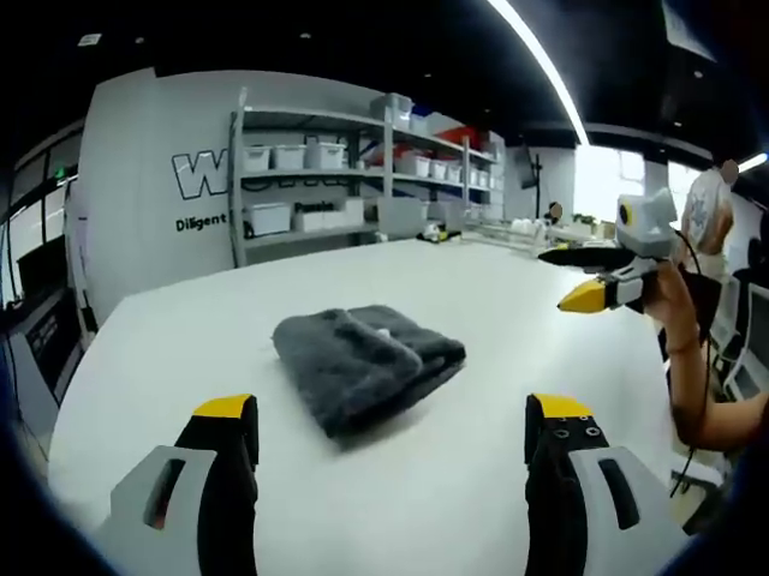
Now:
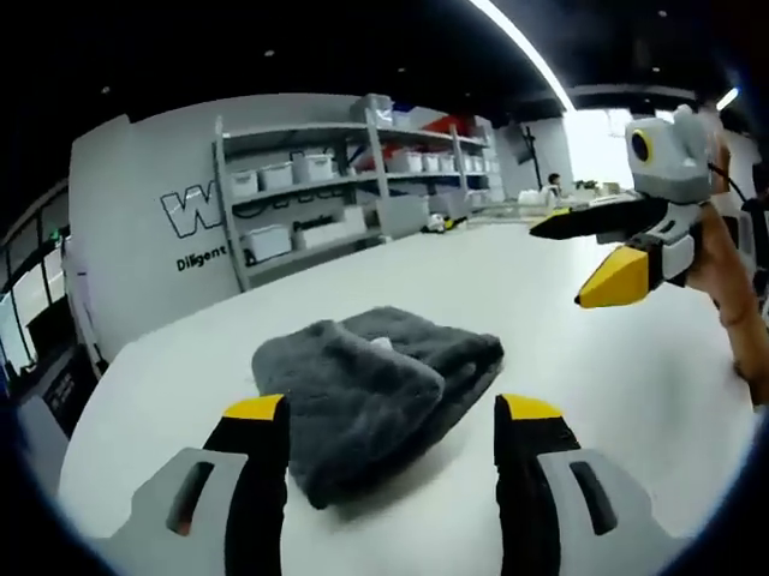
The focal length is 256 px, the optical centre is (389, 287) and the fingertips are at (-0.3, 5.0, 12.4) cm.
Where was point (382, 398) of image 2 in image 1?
[380, 368]
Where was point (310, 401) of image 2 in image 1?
[328, 364]
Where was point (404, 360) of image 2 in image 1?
[398, 345]
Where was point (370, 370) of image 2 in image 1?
[374, 348]
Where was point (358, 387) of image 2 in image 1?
[363, 358]
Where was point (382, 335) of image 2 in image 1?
[383, 327]
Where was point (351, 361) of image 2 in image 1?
[360, 341]
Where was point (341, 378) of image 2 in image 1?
[351, 351]
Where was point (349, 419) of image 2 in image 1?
[357, 377]
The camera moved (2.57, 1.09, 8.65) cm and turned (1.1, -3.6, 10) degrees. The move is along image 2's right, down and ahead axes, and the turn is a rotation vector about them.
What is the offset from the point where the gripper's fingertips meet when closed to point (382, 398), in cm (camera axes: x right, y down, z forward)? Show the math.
Same point in image 1: (380, 368)
Lens distortion: small
With the camera's turn undone = (380, 368) rotated by (-1.1, 3.6, -10) degrees = (411, 372)
Shift in x = 411 − 382 = 29 px
Pixels from centre = 411 − 389 = 22 px
Depth = (focal length × move right − pixels from centre × move ahead) ÷ shift = (256 × 2.57 − 22 × 8.65) ÷ 29 = (657.92 − 190.3) ÷ 29 = 467.62 ÷ 29 = 16.1 cm
Right of the camera ≈ -0.5 cm
Down from the camera ≈ 7.5 cm
From the fingertips = (right, down, depth) − fingertips = (-0.5, 7.5, 16.1) − (-0.3, 5.0, 12.4) = (-0.2, 2.5, 3.7) cm
Between the fingers? no
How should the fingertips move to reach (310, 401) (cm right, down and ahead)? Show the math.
Same point in image 1: (328, 364)
Lens distortion: too large to triangulate
Depth ≈ 15.9 cm
Right of the camera ≈ -5.5 cm
Down from the camera ≈ 8.0 cm
From the fingertips = (right, down, depth) − fingertips = (-5.5, 8.0, 15.9) − (-0.3, 5.0, 12.4) = (-5.2, 3.0, 3.5) cm
Between the fingers? no
